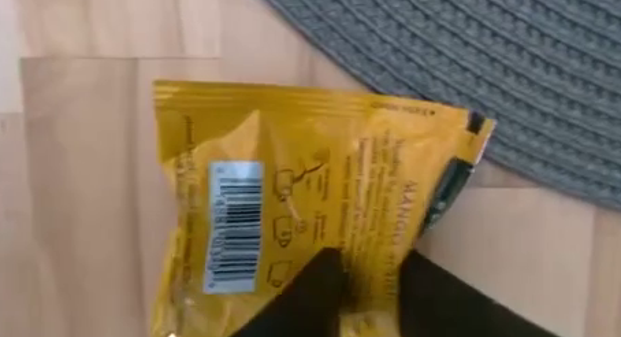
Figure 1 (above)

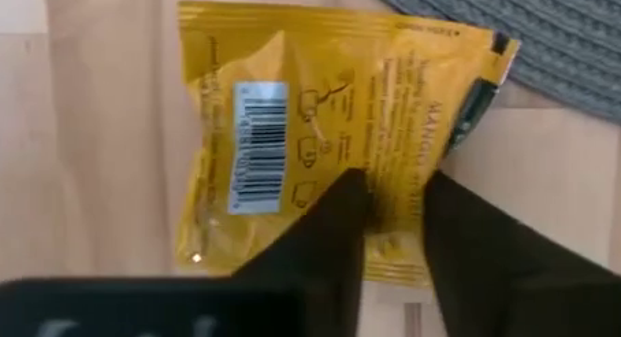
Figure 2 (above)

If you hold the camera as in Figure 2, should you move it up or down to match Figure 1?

up

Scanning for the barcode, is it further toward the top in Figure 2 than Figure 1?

yes

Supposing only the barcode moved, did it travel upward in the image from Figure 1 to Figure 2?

yes

